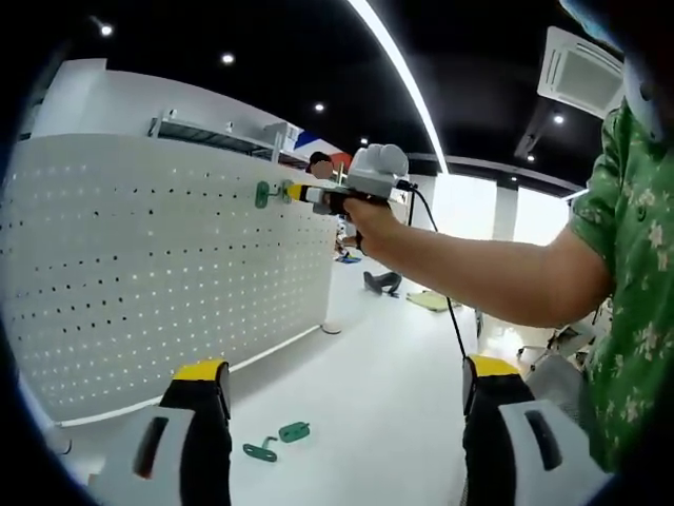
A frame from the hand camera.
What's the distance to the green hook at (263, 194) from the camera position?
13.3 inches
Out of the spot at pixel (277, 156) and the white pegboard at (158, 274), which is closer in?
The white pegboard at (158, 274)
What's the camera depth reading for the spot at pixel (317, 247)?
19.8 inches
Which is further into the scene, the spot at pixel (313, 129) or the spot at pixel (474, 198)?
The spot at pixel (474, 198)
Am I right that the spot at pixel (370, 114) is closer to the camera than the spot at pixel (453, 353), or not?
No
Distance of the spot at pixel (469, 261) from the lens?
8.5 inches
